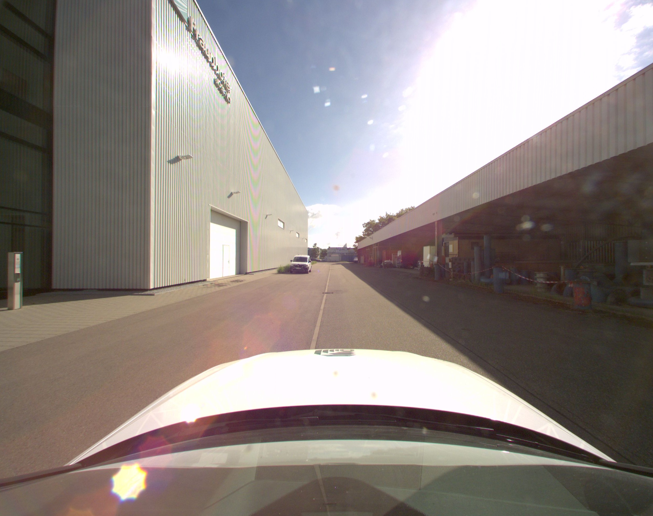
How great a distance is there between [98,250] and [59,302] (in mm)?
2709

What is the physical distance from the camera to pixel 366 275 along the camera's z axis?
20491mm

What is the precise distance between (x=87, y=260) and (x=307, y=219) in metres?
60.7

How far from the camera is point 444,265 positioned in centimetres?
1639

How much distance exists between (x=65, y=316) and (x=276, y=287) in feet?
25.4

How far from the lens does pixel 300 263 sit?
76.0ft

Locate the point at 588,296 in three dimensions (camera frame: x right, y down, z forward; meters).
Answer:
(8.21, 1.26, 7.78)

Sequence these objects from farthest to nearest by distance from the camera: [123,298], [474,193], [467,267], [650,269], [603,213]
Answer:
[603,213] → [467,267] → [474,193] → [123,298] → [650,269]

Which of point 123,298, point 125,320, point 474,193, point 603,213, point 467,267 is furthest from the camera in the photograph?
point 603,213

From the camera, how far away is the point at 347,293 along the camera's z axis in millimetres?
10808

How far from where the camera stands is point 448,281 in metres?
14.2

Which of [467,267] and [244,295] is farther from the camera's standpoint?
[467,267]

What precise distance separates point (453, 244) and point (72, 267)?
21.5 metres

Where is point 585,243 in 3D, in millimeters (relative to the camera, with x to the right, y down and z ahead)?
(18002, -915, 17303)

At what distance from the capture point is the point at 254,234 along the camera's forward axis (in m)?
22.2

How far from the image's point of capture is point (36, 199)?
9497mm

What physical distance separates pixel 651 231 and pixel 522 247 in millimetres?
9831

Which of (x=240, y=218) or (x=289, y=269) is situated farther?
(x=289, y=269)

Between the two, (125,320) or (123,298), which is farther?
(123,298)

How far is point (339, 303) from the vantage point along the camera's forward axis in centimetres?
839

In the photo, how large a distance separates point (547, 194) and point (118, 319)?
20.7 meters

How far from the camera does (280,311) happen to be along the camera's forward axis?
23.3ft

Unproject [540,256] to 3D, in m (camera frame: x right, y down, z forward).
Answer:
(13.22, 0.01, 15.43)
